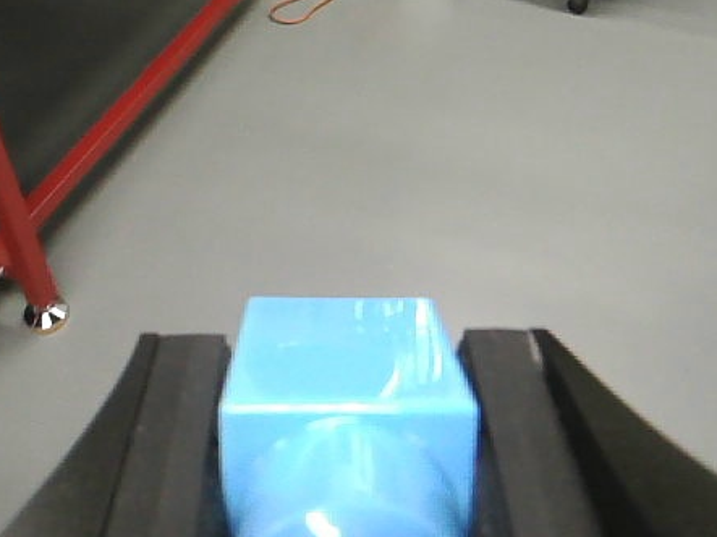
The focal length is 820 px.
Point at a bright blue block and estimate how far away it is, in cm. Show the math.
Position in the image: (350, 410)
Edge pixels: (220, 443), (475, 443)
Size in the image = 475 − 220 = 255 px
Physical size ≈ 3.0 cm
Depth = focal length × physical size ÷ size in the image = 820 × 3.0 ÷ 255 = 9.6 cm
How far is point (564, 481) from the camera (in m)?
0.089
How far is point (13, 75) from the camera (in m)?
2.076
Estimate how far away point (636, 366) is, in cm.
146.5
